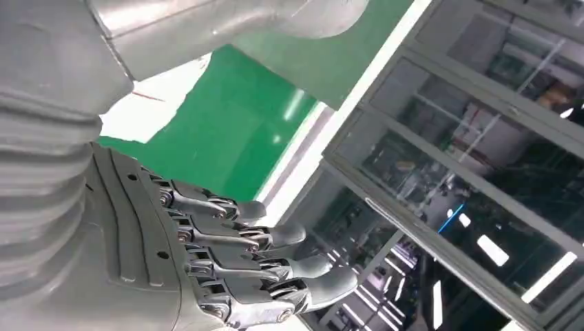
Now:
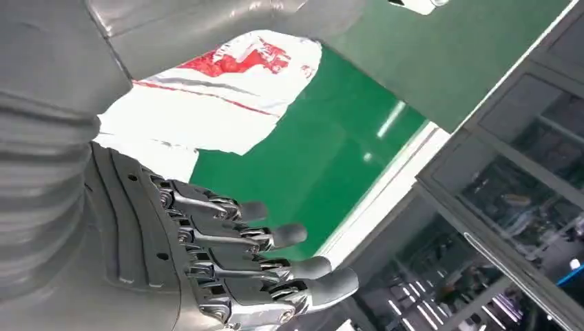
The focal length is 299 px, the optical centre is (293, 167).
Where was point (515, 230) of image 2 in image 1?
[406, 192]
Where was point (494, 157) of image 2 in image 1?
[385, 131]
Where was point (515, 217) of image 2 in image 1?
[405, 180]
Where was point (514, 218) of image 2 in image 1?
[404, 181]
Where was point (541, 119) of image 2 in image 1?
[417, 97]
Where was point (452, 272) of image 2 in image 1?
[360, 236]
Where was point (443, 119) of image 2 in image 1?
[331, 99]
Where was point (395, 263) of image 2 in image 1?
[313, 236]
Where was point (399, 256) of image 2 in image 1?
[315, 229]
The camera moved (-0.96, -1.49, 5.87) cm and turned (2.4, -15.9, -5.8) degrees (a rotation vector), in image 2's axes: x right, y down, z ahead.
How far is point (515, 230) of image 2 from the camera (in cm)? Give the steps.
In image 1: (406, 192)
Lens distortion: small
Without the rotation = (406, 192) rotated by (-2.4, 15.9, 5.8) degrees = (511, 228)
Disparity in x = 511 - 515 = -4 px, too small to triangulate
Estimated depth ≈ 219.5 cm
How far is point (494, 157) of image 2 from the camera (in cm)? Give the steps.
In image 1: (385, 131)
Lens distortion: small
Without the rotation = (385, 131) rotated by (-2.4, 15.9, 5.8) degrees = (490, 155)
Disparity in x = 490 - 494 = -4 px, too small to triangulate
Estimated depth ≈ 232.5 cm
